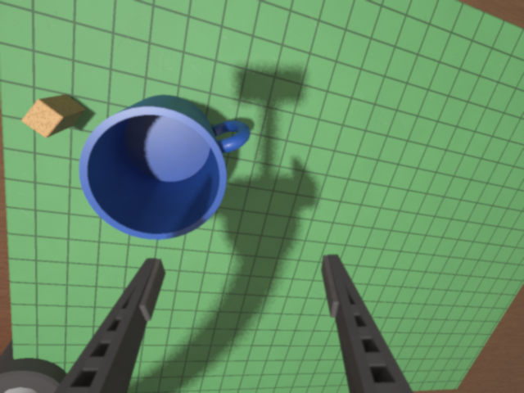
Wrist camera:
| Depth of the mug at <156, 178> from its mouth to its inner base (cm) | 10.9 |
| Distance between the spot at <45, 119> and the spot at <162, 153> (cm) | 9.8 |
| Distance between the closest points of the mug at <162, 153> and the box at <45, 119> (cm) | 3.1 |
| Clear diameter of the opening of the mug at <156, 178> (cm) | 8.1 |
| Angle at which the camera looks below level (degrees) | 65 |
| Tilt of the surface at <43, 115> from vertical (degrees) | 90 |
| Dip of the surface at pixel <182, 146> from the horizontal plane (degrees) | 0 |
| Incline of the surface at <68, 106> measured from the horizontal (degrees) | 90 |
